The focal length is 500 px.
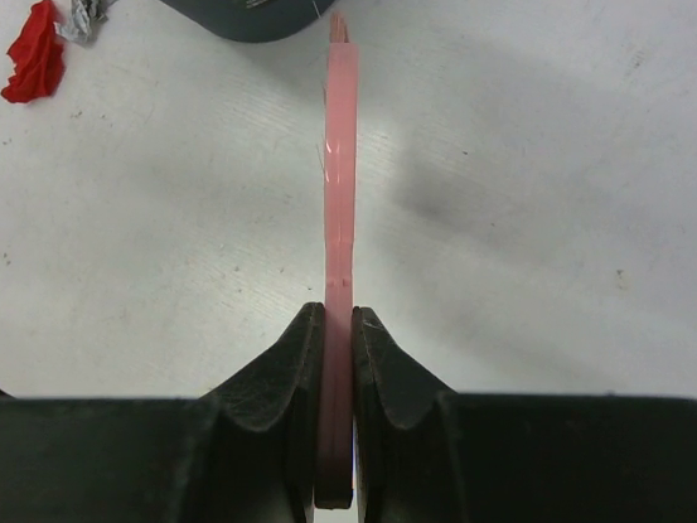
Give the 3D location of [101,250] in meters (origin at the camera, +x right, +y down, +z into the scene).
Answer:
(-0.211, -0.010, 0.421)

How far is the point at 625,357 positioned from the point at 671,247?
0.077 meters

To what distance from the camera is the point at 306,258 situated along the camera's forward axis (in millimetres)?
377

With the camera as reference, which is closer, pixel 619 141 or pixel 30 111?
pixel 619 141

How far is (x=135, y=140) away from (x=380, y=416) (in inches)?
15.88

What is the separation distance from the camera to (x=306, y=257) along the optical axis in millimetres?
377

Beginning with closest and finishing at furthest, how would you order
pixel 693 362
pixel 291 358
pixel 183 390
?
pixel 291 358 → pixel 693 362 → pixel 183 390

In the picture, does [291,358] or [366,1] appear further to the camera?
[366,1]

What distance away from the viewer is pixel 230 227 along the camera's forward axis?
39.1 cm

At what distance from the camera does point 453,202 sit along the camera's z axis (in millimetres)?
348

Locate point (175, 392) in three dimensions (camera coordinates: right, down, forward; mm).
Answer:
(-143, 109, 411)

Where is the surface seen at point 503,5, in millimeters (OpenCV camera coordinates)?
(105, -174, 333)

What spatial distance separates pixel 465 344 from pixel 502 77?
0.611ft

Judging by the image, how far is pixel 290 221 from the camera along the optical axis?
1.242 feet

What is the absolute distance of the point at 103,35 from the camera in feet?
1.344

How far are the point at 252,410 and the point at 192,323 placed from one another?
0.352 m

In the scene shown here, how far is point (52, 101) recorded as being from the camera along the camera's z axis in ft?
1.396

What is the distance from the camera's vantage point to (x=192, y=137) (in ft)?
1.295

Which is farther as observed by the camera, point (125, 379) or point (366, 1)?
point (125, 379)

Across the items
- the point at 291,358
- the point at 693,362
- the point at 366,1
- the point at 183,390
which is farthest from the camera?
the point at 183,390

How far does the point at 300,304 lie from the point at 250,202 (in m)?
0.088

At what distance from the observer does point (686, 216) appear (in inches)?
12.34

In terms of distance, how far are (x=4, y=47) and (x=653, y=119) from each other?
1.726ft
